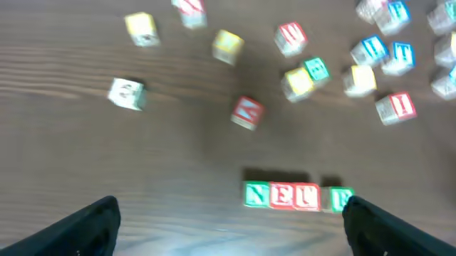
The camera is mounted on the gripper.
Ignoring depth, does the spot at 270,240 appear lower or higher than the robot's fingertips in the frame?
Lower.
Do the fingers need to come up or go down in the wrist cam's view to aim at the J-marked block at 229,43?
Up.
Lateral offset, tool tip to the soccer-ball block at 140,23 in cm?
Left: 12.5 centimeters.
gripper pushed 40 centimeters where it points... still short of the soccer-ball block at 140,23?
No.
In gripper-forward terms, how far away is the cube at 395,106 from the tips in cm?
22.5 centimeters.
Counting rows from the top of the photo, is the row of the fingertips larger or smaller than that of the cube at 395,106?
Larger.
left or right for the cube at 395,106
Right.
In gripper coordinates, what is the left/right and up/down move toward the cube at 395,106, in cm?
Right: 22.7 centimeters; down: 3.9 centimeters.
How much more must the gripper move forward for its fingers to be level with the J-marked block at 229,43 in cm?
27.2 centimeters.
